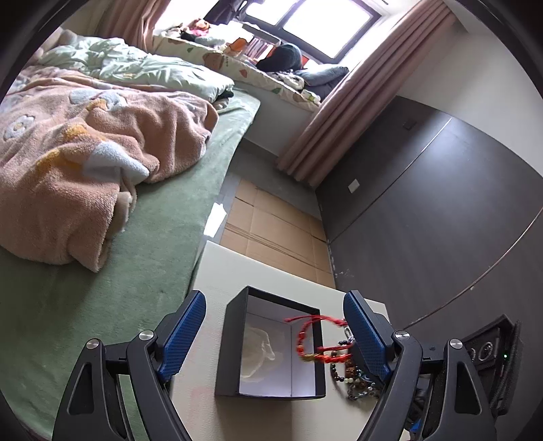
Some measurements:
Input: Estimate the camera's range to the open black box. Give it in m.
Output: 0.247
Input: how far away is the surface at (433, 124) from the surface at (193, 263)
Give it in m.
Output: 1.375
